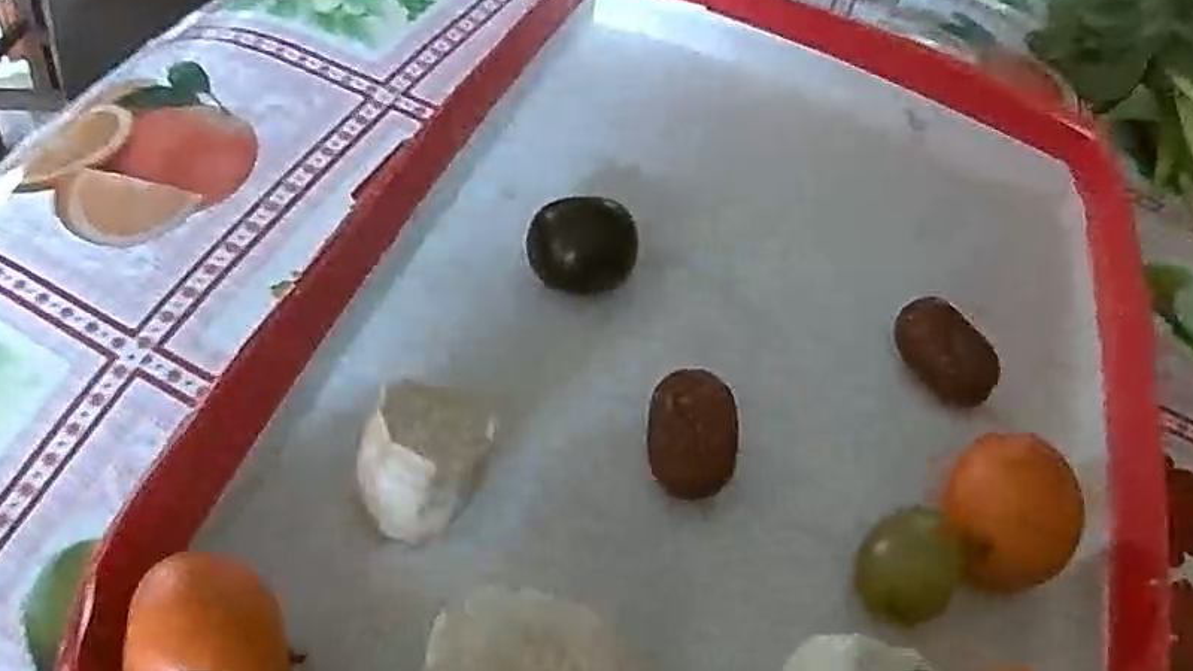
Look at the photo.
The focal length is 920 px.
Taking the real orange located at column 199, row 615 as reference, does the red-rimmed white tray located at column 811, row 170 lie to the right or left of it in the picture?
right

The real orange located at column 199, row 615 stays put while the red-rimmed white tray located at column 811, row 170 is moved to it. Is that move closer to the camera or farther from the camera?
closer

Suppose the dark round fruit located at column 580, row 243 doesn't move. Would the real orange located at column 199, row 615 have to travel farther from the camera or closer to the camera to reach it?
farther

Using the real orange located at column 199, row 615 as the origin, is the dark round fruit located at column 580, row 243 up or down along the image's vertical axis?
up

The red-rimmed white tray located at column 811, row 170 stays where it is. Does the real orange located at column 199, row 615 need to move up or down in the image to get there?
up

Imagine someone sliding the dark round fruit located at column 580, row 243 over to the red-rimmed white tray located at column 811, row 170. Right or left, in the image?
right

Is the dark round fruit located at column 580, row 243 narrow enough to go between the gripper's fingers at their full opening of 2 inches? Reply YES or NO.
YES

